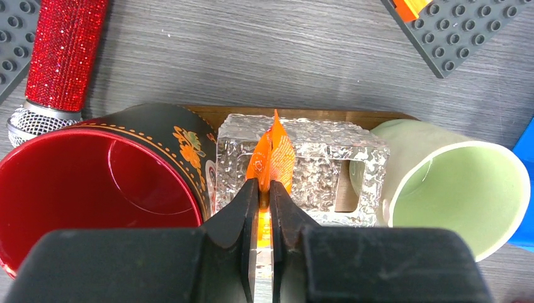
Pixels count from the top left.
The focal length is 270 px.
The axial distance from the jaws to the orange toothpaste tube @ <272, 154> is 0.6 centimetres.
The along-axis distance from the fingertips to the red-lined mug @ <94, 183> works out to 3.3 centimetres.
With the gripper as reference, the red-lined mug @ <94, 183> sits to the left.
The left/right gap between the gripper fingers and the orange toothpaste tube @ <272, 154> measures 0.6 centimetres right.
